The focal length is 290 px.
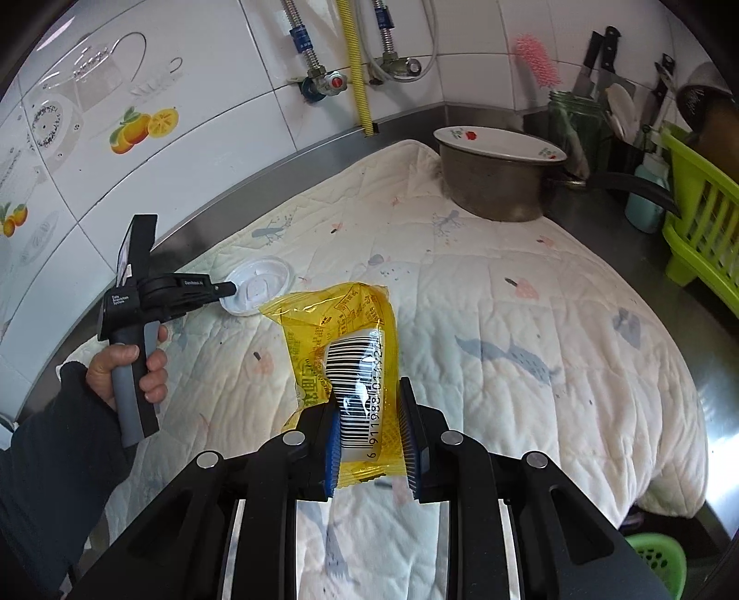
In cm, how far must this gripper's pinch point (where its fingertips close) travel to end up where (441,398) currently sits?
9.9

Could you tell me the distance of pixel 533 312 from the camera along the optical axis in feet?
0.760

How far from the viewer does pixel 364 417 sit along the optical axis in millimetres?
101

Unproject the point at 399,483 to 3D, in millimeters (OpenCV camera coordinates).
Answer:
(22, 119, 173)

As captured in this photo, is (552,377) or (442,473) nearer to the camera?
(442,473)

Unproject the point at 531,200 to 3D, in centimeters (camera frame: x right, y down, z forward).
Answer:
(20.0, -14.0, 28.7)

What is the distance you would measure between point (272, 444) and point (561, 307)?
265 mm

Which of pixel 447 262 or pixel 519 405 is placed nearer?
pixel 519 405

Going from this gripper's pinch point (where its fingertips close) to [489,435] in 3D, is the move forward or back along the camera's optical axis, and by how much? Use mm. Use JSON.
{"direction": "forward", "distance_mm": 48}

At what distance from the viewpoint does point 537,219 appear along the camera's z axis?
31.6cm

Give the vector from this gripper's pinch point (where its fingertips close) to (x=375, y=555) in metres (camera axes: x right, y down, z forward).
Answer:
(0.003, 0.127, 0.012)

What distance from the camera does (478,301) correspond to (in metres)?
0.255

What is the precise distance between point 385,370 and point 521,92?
511 millimetres

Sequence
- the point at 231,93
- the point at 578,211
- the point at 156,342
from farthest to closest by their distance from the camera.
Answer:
the point at 578,211, the point at 231,93, the point at 156,342

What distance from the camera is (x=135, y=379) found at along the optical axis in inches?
7.18

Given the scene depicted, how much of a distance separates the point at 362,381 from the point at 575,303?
24.0cm

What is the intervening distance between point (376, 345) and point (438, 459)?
49 millimetres

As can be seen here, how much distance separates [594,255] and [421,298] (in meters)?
0.228

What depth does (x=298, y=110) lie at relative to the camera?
1.061ft

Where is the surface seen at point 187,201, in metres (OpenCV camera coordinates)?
(-0.247, -0.154, 0.309)

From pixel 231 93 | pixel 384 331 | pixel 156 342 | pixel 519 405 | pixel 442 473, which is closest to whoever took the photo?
pixel 442 473

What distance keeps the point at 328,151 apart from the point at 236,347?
0.301 m

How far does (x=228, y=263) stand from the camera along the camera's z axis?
14.27 inches

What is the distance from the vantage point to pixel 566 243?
0.277 meters

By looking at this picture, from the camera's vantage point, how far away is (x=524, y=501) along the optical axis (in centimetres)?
5.2

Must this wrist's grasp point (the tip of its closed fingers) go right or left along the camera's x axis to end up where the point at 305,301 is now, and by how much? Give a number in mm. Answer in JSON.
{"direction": "left", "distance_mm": 28}

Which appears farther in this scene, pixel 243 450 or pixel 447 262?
pixel 447 262
